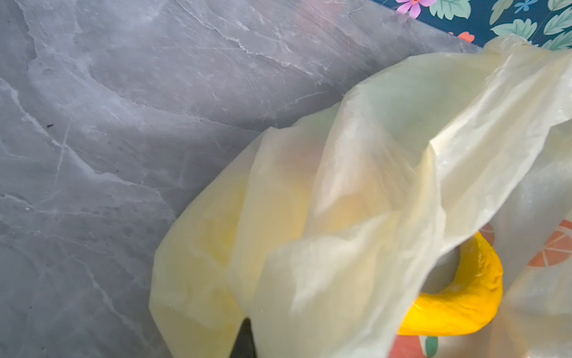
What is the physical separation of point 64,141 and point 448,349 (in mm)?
280

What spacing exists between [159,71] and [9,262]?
5.59 inches

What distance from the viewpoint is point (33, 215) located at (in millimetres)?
148

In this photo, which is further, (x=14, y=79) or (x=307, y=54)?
(x=307, y=54)

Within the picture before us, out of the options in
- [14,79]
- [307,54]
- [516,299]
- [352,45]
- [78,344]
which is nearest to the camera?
[78,344]

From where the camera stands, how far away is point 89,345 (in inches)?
5.47

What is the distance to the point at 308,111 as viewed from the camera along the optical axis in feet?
0.856

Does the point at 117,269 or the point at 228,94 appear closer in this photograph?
the point at 117,269

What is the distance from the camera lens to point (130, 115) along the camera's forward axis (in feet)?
0.625

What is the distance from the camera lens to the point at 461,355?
0.698ft

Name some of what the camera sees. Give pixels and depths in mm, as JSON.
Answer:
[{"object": "yellow banana", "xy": [465, 300], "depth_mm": 205}]

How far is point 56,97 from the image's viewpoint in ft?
0.572

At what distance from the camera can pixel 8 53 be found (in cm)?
17.2

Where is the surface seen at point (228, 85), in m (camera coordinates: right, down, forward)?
(-0.048, -0.072, 0.235)

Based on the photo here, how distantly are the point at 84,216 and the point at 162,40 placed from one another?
140 mm

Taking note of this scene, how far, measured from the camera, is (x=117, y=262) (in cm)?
15.7

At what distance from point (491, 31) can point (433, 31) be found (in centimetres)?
13.1

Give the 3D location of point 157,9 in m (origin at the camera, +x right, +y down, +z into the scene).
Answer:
(-0.108, -0.133, 0.235)
